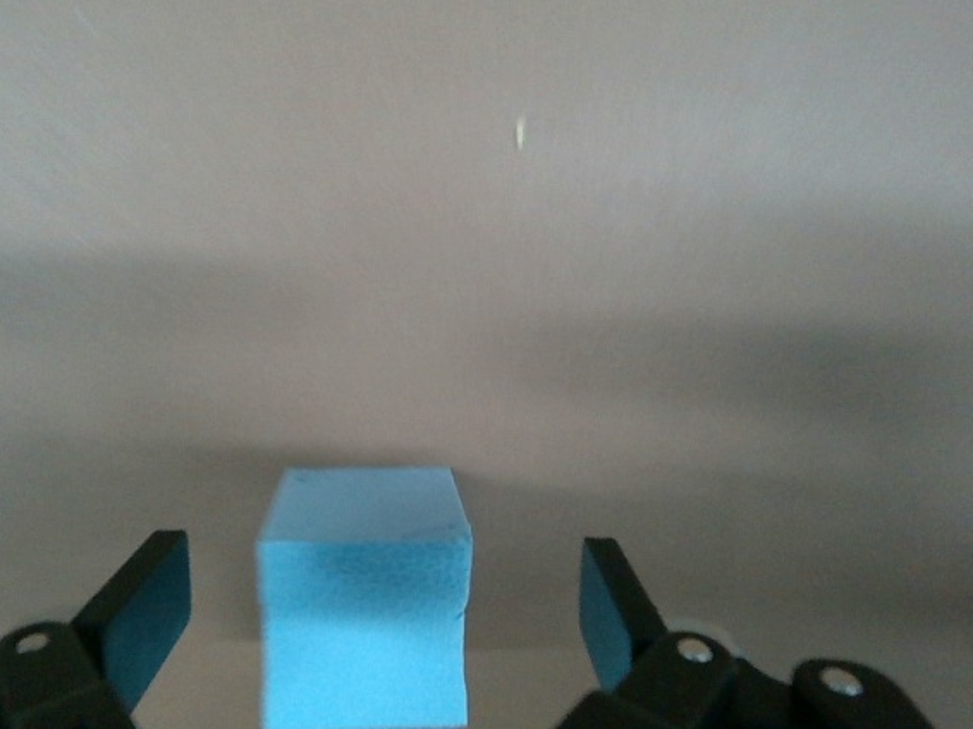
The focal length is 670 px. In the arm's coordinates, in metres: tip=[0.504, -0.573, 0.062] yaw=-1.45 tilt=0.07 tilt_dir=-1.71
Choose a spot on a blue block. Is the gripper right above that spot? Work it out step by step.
Blue block: at (365, 609)
Going straight down, the gripper lands at: (386, 548)
Offset right in the picture: about -0.006 m
Offset up in the picture: about -0.017 m
Picture right, in the arm's axes = (cos(yaw), sin(yaw)) = (cos(-1.45), sin(-1.45)) = (0.121, -0.993)
Picture up, in the arm's axes = (-sin(yaw), cos(yaw)) = (0.993, 0.121)
Move = offset right * picture right + offset up * picture up = -0.006 * (0.121, -0.993) + (-0.017) * (0.993, 0.121) = (-0.018, 0.004) m
New position = tip + move = (0.504, -0.573) + (-0.018, 0.004) = (0.486, -0.569) m
Length of the move = sqrt((-0.018)^2 + 0.004^2) = 0.018 m
Lined up (within 0.02 m)? 0.018 < 0.02, so yes
